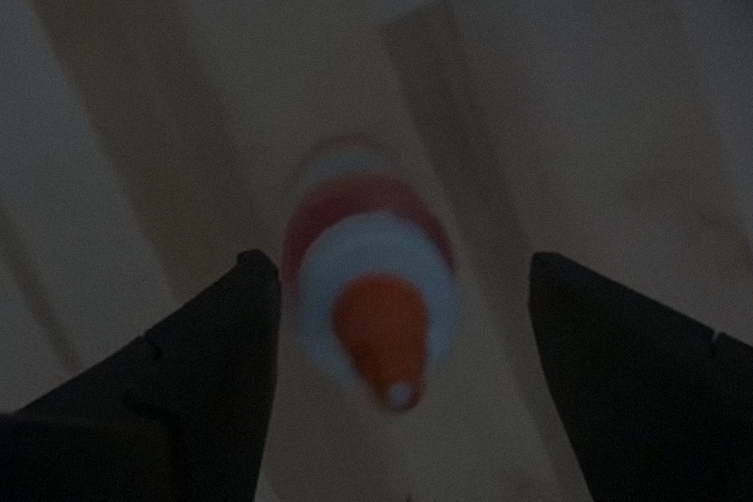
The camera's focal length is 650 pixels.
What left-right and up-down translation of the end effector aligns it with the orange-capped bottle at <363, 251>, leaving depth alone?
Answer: Left: 0.007 m, then up: 0.002 m.
